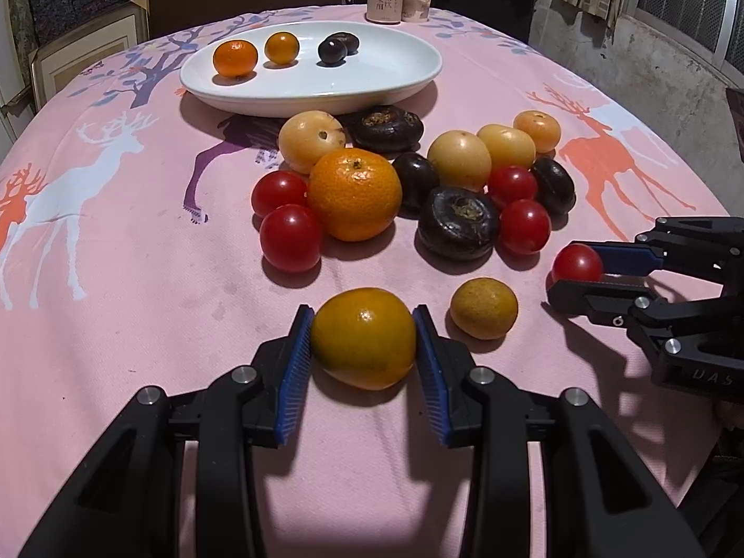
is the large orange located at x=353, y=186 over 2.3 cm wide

yep

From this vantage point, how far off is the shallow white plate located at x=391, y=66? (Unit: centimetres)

31.6 cm

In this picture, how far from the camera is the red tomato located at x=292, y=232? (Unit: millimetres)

133 mm

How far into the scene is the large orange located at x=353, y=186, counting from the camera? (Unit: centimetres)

14.0 cm

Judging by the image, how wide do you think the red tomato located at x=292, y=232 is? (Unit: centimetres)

2.8 cm

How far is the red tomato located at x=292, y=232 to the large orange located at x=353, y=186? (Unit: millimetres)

33 mm

